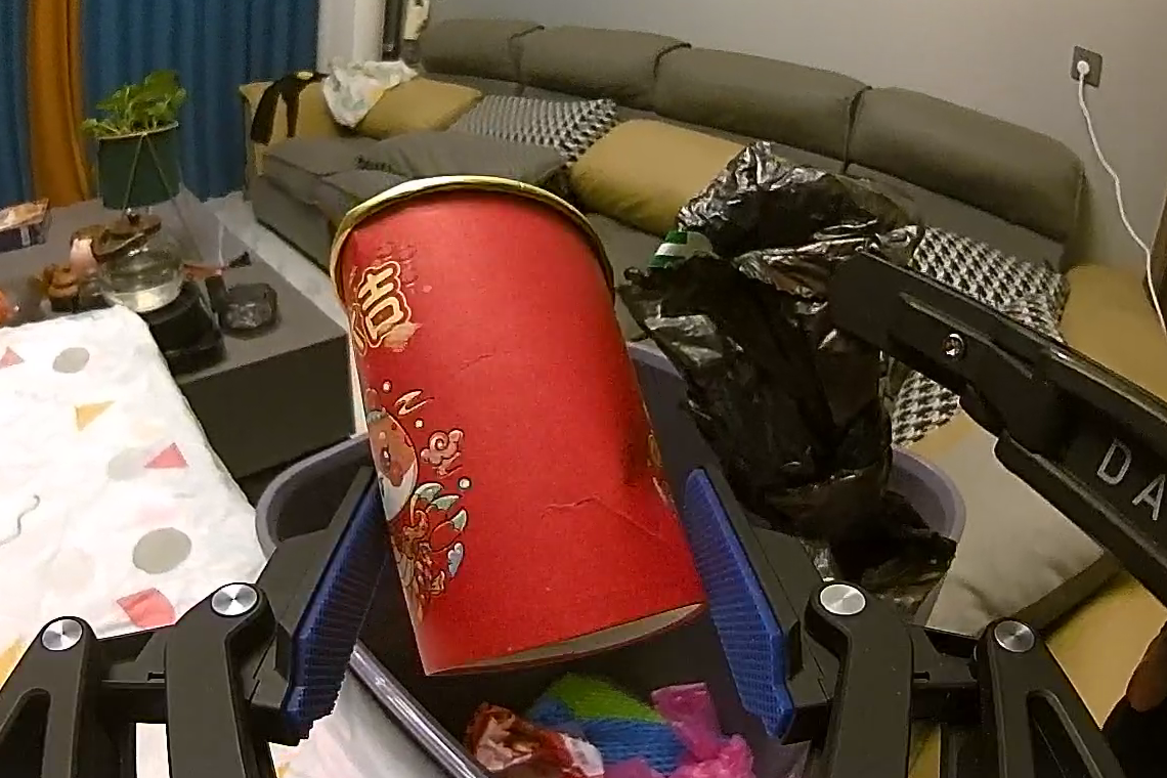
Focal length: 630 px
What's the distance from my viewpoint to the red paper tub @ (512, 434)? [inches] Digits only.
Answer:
3.5
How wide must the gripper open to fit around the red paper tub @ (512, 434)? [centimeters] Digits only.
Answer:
4.5
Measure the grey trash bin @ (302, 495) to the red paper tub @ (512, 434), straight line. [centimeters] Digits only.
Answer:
17.7
